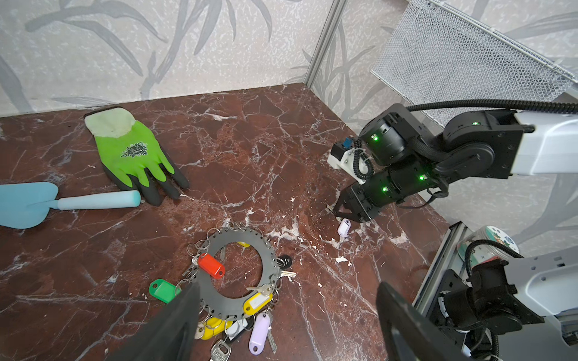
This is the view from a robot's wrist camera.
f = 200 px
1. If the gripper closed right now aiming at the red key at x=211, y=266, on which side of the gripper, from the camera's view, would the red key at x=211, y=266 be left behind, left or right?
left
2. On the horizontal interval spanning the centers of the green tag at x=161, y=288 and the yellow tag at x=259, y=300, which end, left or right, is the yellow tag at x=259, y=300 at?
right
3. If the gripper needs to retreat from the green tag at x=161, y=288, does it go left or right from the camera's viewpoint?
right
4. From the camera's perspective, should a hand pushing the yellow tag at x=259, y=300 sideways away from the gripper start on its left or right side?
right
